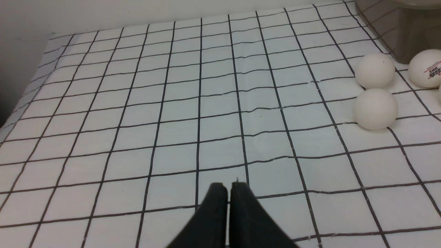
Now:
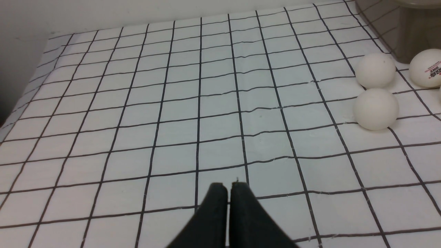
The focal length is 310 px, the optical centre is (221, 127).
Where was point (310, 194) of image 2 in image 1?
[309, 193]
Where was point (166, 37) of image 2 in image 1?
[167, 37]
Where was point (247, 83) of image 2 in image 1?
[247, 84]
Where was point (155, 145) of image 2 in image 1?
[156, 145]
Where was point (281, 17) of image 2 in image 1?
[281, 17]
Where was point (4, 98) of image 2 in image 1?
[5, 98]
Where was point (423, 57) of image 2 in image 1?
[423, 58]
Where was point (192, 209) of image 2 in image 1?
[192, 209]
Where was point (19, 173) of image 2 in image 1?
[20, 173]
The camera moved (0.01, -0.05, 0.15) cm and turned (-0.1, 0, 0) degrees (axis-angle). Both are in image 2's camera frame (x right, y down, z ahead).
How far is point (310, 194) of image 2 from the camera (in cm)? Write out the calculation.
Match in image 1: (309, 193)
Lens distortion: small
With the camera's turn undone = (309, 193) rotated by (0.1, 0, 0) degrees = (309, 192)
Shift in y = 192 - 194 = -2 px, too small to triangulate
Depth ~ 24.7 cm
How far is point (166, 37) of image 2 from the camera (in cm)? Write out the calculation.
Match in image 1: (167, 37)
Lens distortion: small
With the camera's turn undone = (167, 37) rotated by (0.1, 0, 0) degrees = (167, 36)
Shift in x = 167 - 166 = 1 px, too small to triangulate
Depth ~ 47.9 cm
